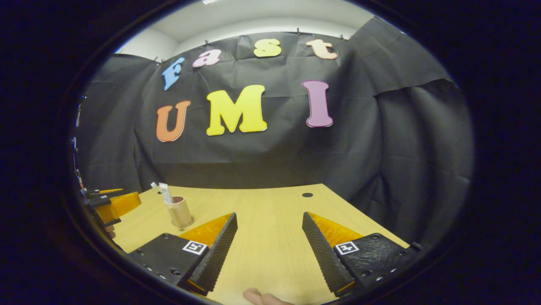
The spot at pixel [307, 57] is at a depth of 62.7 centimetres.
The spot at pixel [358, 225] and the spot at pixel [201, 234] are 42.5 centimetres apart.
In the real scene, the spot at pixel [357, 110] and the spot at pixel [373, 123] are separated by 13.2 centimetres, point to point.
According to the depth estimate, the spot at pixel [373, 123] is 60.0 centimetres from the camera.
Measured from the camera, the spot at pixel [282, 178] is 72.5 centimetres away.
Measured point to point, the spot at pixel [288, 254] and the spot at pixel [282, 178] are 50.0 centimetres apart.
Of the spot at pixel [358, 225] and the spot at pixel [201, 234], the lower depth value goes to the spot at pixel [201, 234].
